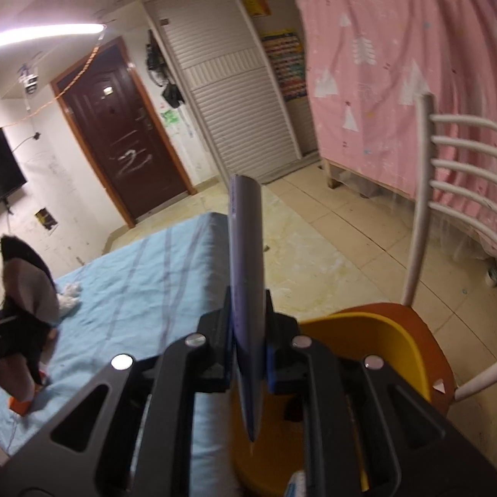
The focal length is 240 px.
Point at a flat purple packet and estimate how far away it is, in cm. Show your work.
Location: (247, 268)
Edge pixels: (231, 308), (266, 307)
Size in the image = √((266 - 231)² + (308 - 307)²) = 35 px
Real size ≈ 1.3 cm
Distance from the camera = focal length · real size / size in the image = 240 · 1.3 / 35 = 8.9 cm
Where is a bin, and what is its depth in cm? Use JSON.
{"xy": [369, 337], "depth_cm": 25.5}
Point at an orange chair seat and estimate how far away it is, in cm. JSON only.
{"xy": [434, 344], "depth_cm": 32.5}
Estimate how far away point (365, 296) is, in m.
0.938
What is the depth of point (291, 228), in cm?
149.8
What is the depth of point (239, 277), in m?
0.083
